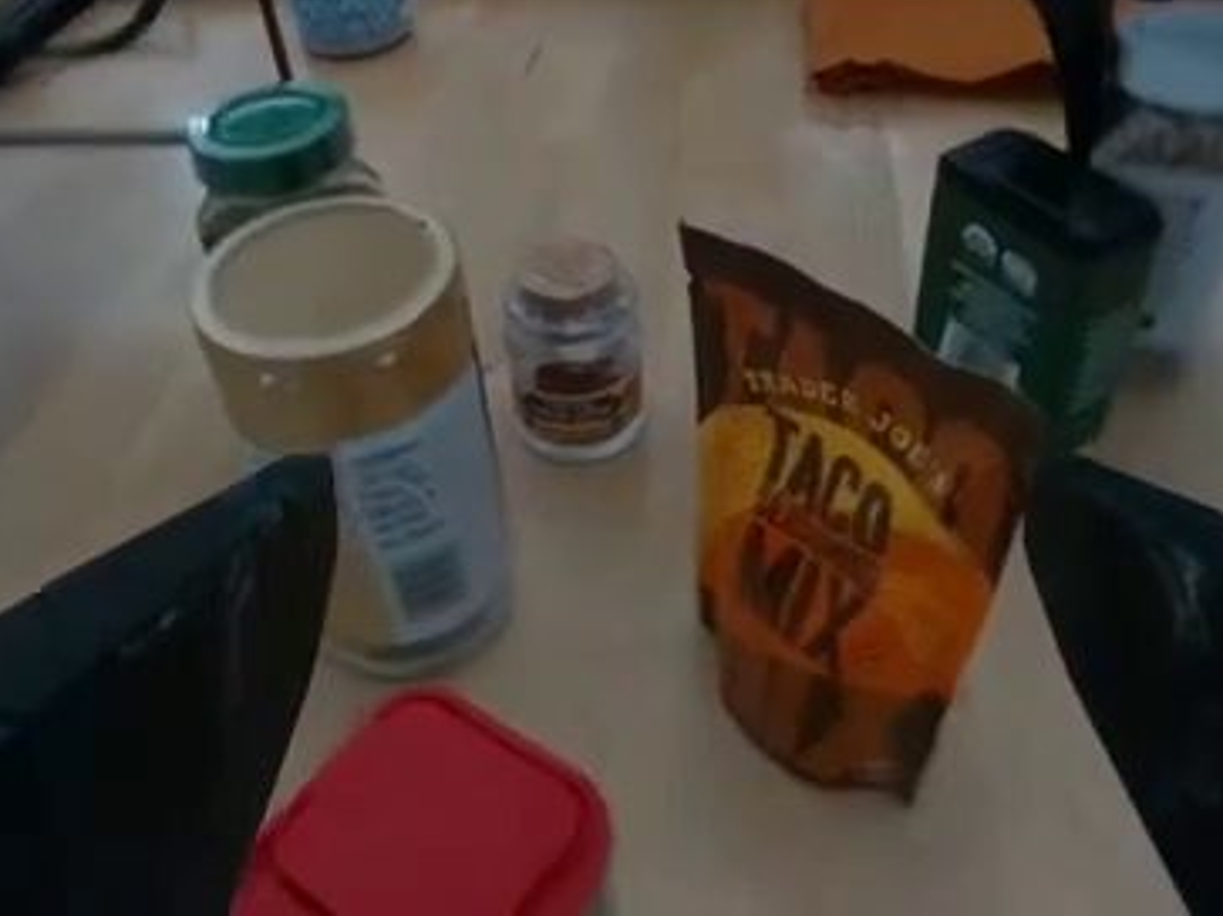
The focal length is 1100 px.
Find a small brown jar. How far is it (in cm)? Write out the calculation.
Location: (574, 355)
Edges: (574, 240), (574, 459)
Size in pixels = 459 - 240 = 219 px
Actual size ≈ 6.9 cm
Depth = focal length × actual size / size in pixels = 1100 × 6.9 / 219 = 34.7 cm
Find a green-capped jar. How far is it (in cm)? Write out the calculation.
Location: (277, 159)
Edges: (201, 178), (351, 128)
Size in pixels = √((351 - 201)² + (178 - 128)²) = 158 px
Actual size ≈ 4.3 cm
Depth = focal length × actual size / size in pixels = 1100 × 4.3 / 158 = 29.9 cm
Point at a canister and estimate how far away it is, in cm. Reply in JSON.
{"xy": [328, 298], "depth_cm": 25.1}
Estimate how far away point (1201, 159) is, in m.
0.29
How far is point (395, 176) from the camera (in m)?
0.50
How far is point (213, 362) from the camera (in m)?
0.23
